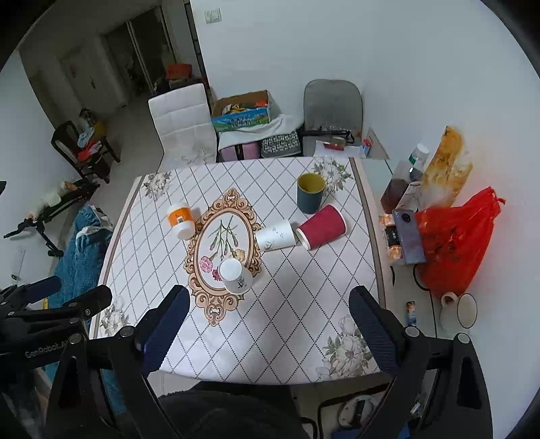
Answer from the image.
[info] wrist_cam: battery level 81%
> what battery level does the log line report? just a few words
81%
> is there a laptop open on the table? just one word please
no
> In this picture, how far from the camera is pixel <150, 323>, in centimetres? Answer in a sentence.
From the lens, pixel <150, 323> is about 7.8 cm away.
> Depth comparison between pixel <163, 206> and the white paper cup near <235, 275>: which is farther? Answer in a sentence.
Of pixel <163, 206> and the white paper cup near <235, 275>, the one farther from the camera is pixel <163, 206>.
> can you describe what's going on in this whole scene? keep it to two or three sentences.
a table with a white floral cloth stands in a cluttered room, with several cups scattered on it, some upright and some on their sides. chairs, bags and a cardboard box sit around the table, and a red plastic bag is off to the right. black gripper parts show at the bottom and left edges of the view.
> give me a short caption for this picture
scattered cups on a floral tablecloth
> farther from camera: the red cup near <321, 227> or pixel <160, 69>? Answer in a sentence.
Of the red cup near <321, 227> and pixel <160, 69>, the one with the larger depth is pixel <160, 69>.
